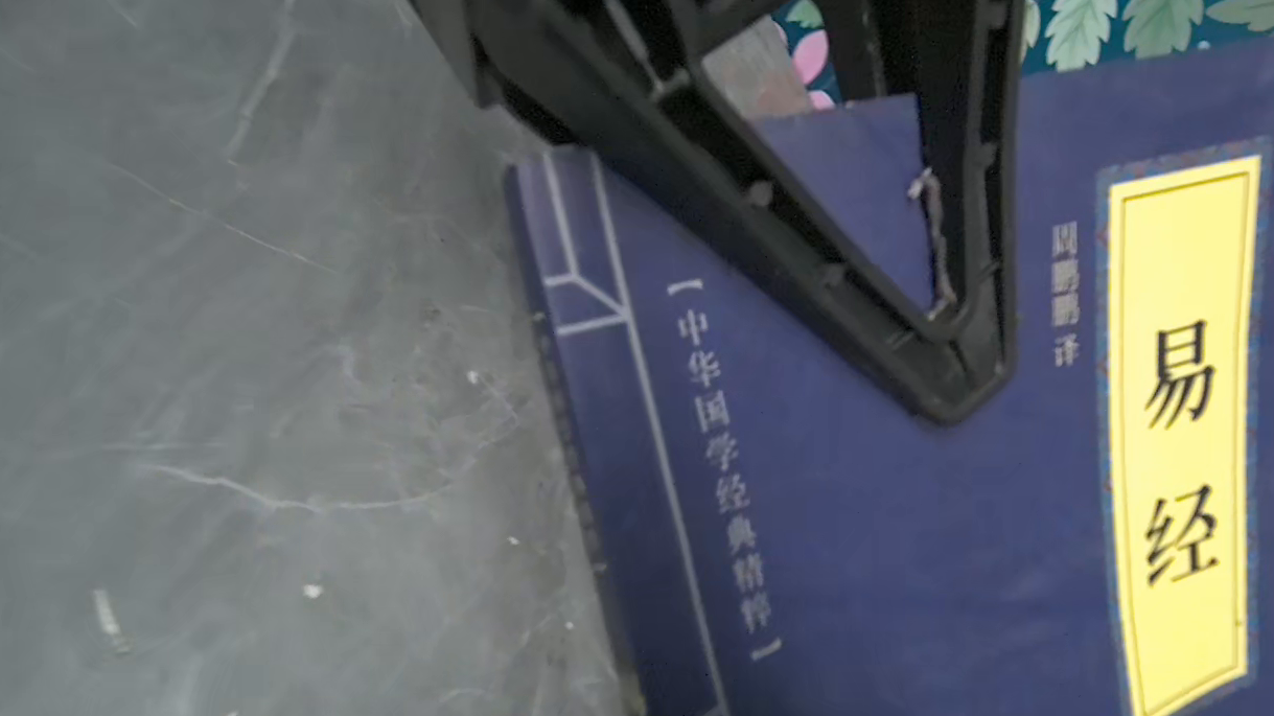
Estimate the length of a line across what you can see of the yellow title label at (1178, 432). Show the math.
True size: about 9.9 cm
Opposite edges: (1172, 715), (1185, 169)
Size in the image = sqrt((1185 - 1172)^2 + (715 - 169)^2) = 546 px
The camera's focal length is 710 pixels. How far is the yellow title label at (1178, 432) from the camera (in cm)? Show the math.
Depth = focal length * true size / size in the image = 710 * 9.9 / 546 = 12.9 cm
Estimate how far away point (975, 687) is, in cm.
11.9
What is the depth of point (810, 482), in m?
0.099
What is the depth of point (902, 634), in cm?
11.0
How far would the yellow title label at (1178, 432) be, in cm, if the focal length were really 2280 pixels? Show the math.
Depth = focal length * true size / size in the image = 2280 * 9.9 / 546 = 41.3 cm
